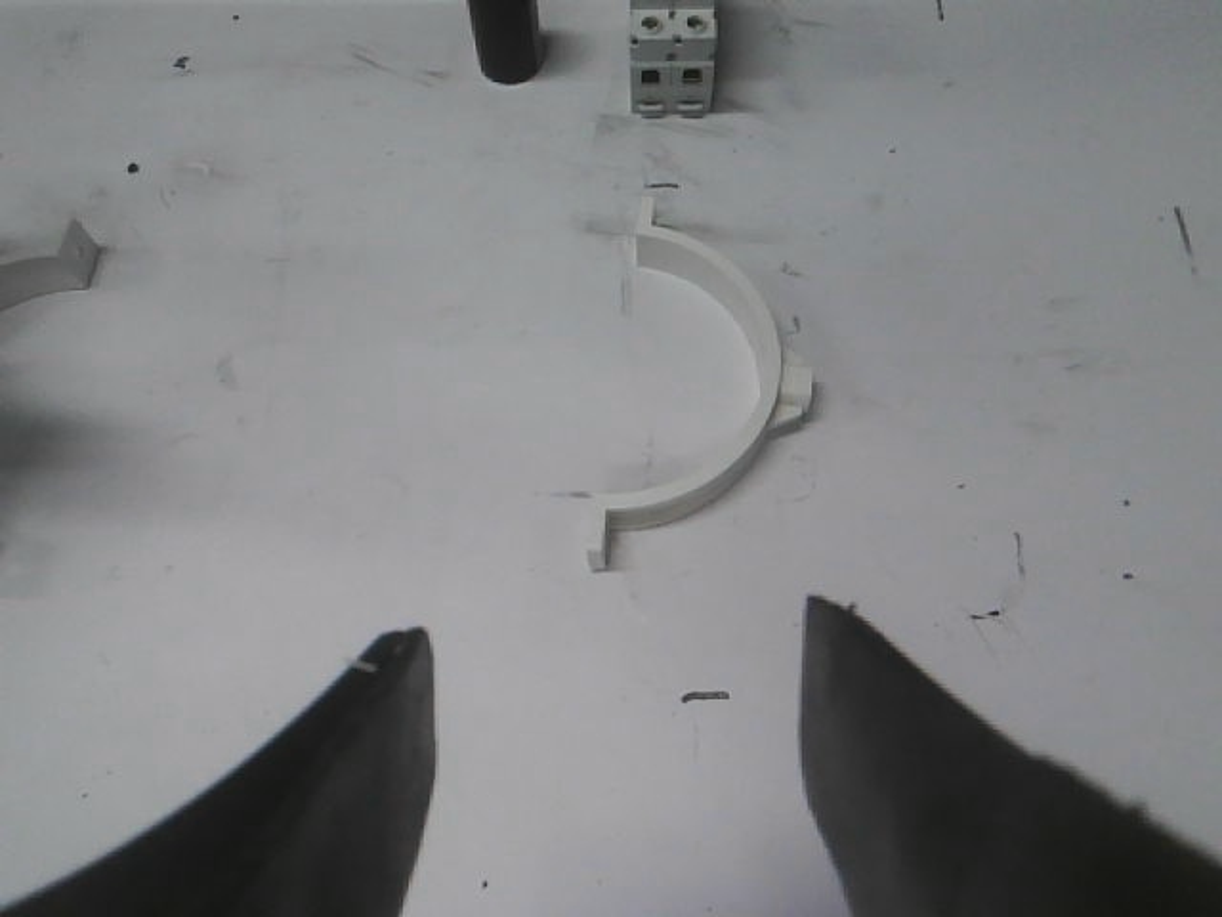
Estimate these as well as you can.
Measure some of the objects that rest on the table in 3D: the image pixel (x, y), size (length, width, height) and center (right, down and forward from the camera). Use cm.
white curved plastic bracket: [785, 383], [15.1, 7.2, 1.5], [3.7, -2.8, 35.2] cm

